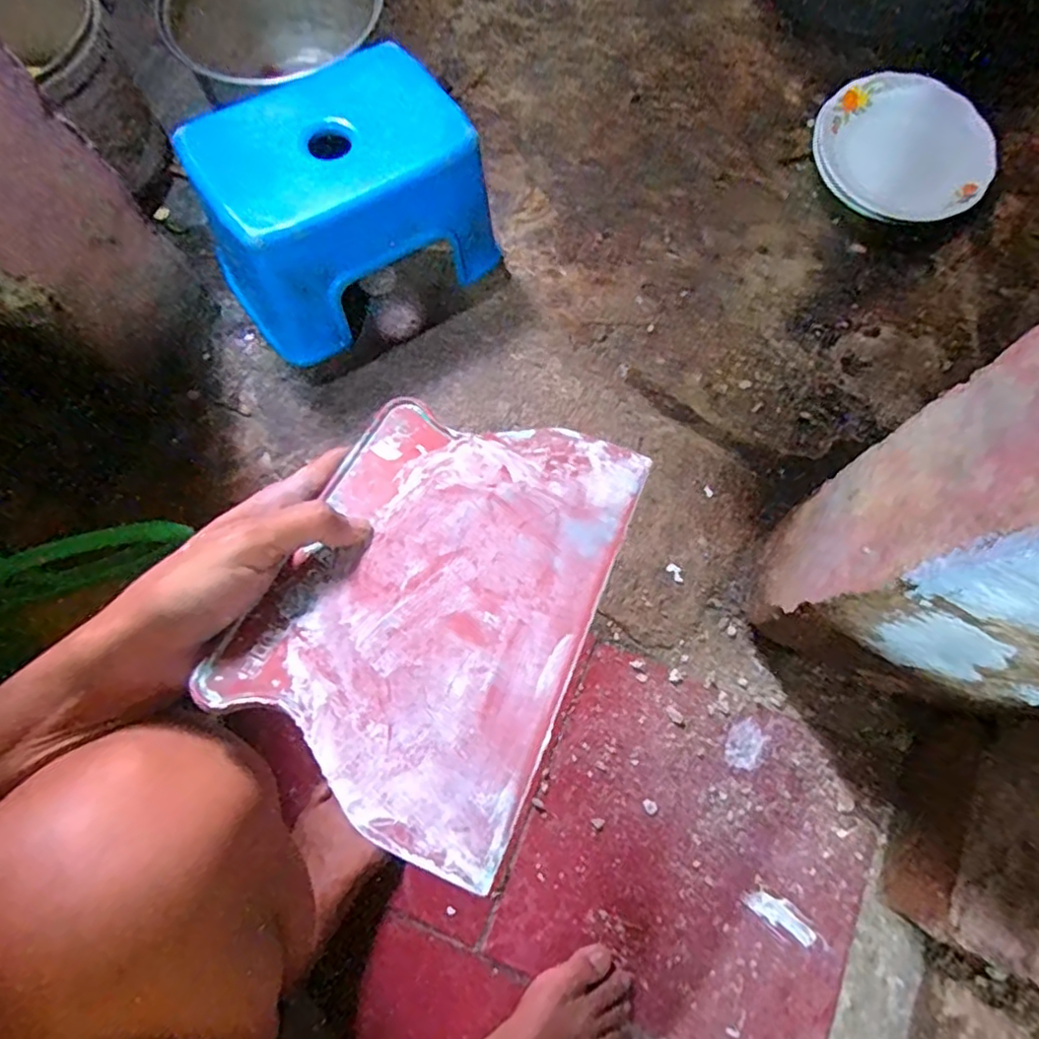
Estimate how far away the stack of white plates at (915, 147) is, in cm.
77.2
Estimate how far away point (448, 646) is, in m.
0.283
